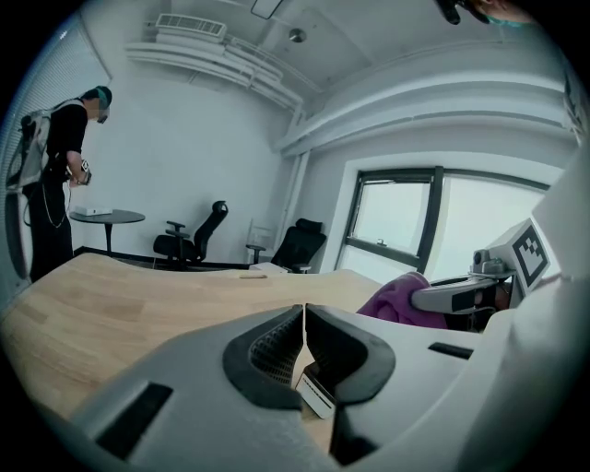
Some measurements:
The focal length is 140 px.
The depth at pixel x=230, y=154 is 1.68 m.
Along the camera's viewing axis, pixel x=308, y=179 is 1.97 m out.
The vector from pixel x=254, y=241 to pixel x=198, y=194 has a length of 1.05 m.
From the viewpoint of this photo, pixel x=291, y=134 is 1.51 m away.
Of pixel x=254, y=241 and pixel x=198, y=194, the more remote from the camera is pixel x=254, y=241.
The direct distance between pixel x=291, y=134 and pixel x=230, y=147 works out to 0.89 m.
Measured from the camera, pixel x=230, y=147 is 1.66 m away.
The distance between the lens and pixel x=206, y=150 is 1.49 m.
